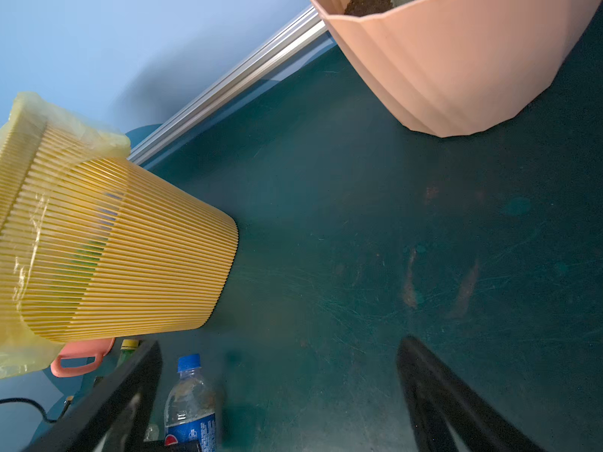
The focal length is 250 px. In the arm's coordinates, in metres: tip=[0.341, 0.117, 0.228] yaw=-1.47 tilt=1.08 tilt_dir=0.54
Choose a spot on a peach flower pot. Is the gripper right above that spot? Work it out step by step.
Peach flower pot: pixel (454, 61)
Going straight down, the gripper lands at: (405, 344)
Error right in the image ~ 0.096 m
Error up in the image ~ 0.164 m
Image right, in the arm's axes = (cos(yaw), sin(yaw)) = (cos(-1.47), sin(-1.47)) = (0.101, -0.995)
Image up, in the arm's axes = (-sin(yaw), cos(yaw)) = (0.995, 0.101)
Move = error right * image right + error up * image up = 0.096 * (0.101, -0.995) + 0.164 * (0.995, 0.101) = (0.173, -0.079) m
Target = tip + move = (0.341, 0.117) + (0.173, -0.079) = (0.514, 0.038) m
Distance to move = sqrt(0.173**2 + (-0.079)**2) = 0.190 m
Lined up (within 0.02 m)? 0.190 >= 0.02, so no
